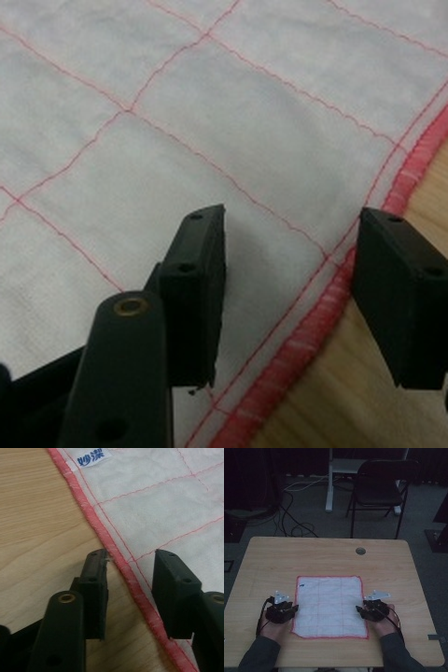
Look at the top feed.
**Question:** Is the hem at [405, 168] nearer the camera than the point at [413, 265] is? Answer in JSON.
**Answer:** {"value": false}

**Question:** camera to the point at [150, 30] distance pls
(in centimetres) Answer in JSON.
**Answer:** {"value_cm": 16.1}

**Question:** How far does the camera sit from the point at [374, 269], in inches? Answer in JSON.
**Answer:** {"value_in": 3.2}

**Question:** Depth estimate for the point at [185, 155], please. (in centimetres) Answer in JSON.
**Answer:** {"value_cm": 13.3}

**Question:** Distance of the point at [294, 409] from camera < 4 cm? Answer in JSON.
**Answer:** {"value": false}

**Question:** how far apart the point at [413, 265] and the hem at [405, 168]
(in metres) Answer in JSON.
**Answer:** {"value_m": 0.065}

